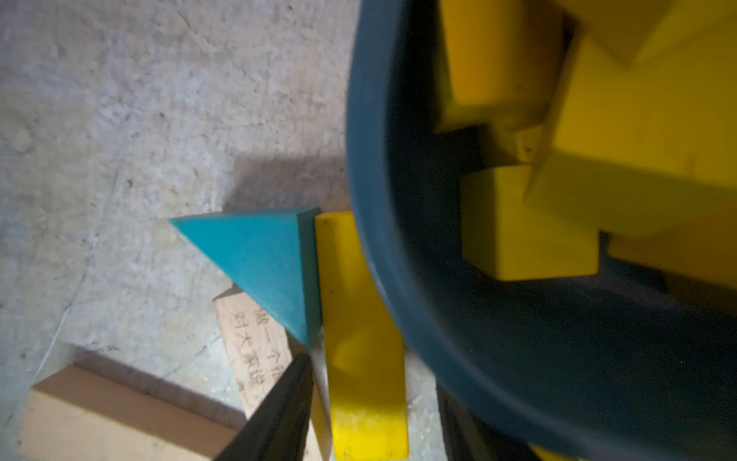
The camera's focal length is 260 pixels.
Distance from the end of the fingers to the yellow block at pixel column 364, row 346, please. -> 1.0 cm
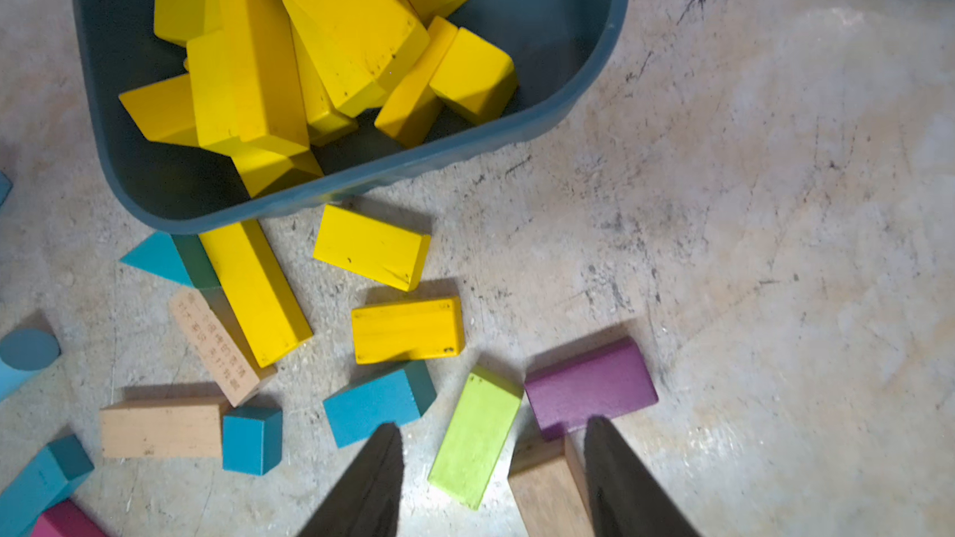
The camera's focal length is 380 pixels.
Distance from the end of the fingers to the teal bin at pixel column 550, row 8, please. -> 19.9 cm
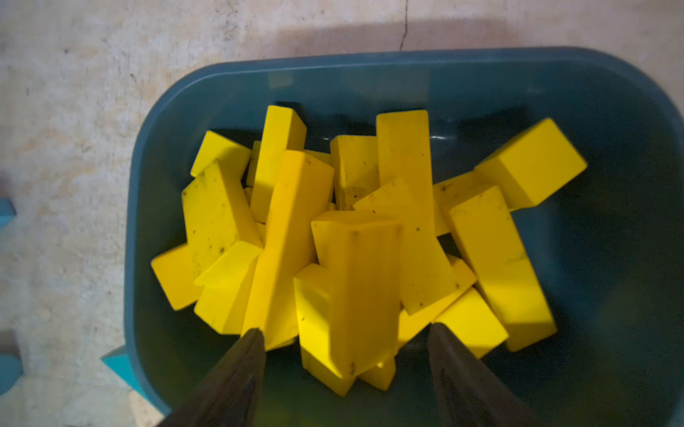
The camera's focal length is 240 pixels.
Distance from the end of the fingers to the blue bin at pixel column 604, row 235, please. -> 14.0 cm
